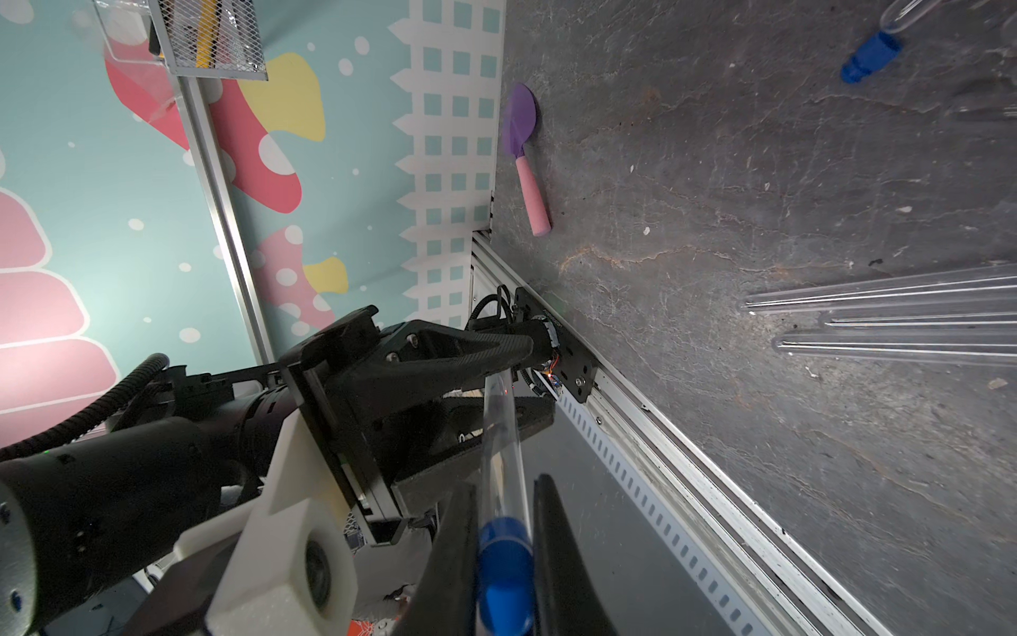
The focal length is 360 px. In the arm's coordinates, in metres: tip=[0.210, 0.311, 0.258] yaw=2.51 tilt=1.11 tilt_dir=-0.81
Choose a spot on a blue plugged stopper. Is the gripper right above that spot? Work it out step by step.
Blue plugged stopper: pixel (503, 568)
Where the gripper would land: (899, 343)
Gap right in the picture ≈ 0.024 m, after correcting for the viewing angle (in raw pixels, the point is left of the landing spot)
Gap up in the picture ≈ 0.015 m, after correcting for the viewing angle (in raw pixels, the point is below the landing spot)
Picture right, in the arm's axes = (cos(yaw), sin(yaw)) = (cos(2.51), sin(2.51)) = (-0.807, 0.590)
Picture up, in the arm's axes = (-sin(yaw), cos(yaw)) = (-0.590, -0.807)
Move = gap right × picture right + gap up × picture up = 0.024 × (-0.807, 0.590) + 0.015 × (-0.590, -0.807) = (-0.028, 0.002) m
New position = tip + move = (0.210, 0.311) + (-0.028, 0.002) = (0.182, 0.313) m
Distance to move = √((-0.028)² + 0.002²) = 0.028 m
Lined up (within 0.02 m)? 0.028 ≥ 0.02, so no
